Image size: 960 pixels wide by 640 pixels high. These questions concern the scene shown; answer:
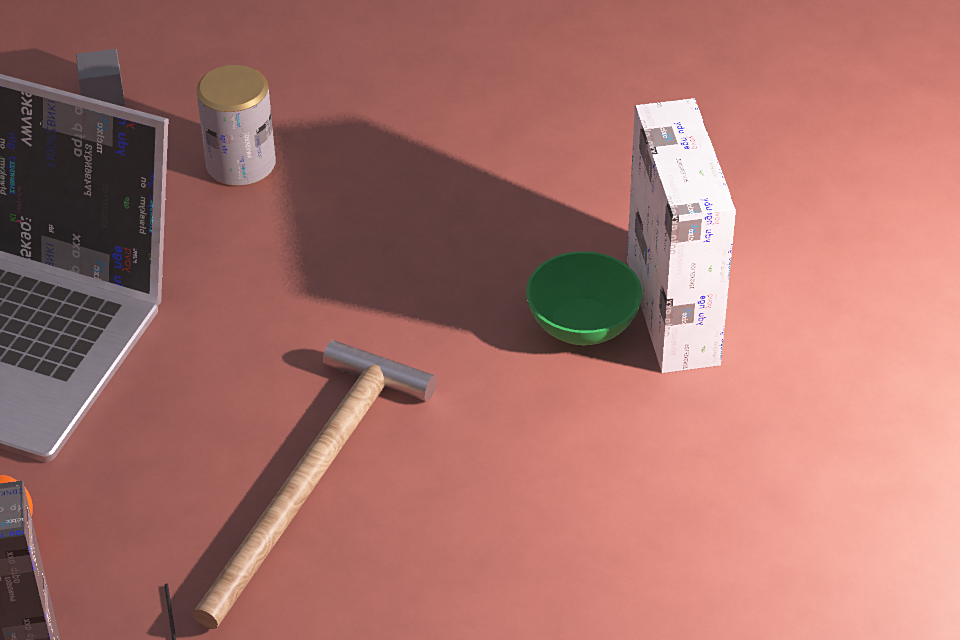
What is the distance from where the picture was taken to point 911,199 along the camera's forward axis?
7.768 feet

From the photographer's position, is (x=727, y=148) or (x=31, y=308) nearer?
(x=31, y=308)

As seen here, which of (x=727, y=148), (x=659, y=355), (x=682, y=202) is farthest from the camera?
(x=727, y=148)

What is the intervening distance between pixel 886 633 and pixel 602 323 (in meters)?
0.443

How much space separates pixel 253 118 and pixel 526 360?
39.0 cm

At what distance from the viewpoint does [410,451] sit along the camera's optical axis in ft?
6.986

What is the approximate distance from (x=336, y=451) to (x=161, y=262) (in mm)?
283

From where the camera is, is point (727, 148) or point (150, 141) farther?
point (727, 148)

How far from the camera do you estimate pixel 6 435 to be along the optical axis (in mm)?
2132

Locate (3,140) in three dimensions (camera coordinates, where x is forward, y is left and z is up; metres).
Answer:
(2.234, 0.469, 0.177)

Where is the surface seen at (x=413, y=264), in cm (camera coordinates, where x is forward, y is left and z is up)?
(230.6, 6.8, 5.6)

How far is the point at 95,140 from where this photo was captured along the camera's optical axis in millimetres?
2194

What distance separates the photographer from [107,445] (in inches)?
84.18

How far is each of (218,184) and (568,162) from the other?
1.217 feet

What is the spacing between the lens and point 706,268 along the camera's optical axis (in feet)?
6.903

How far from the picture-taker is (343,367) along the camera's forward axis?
7.170ft

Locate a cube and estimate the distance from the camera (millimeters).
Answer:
[100,76], 2452 millimeters

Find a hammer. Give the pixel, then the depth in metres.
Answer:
(312, 467), 2.085 metres

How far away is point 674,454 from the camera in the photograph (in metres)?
2.124
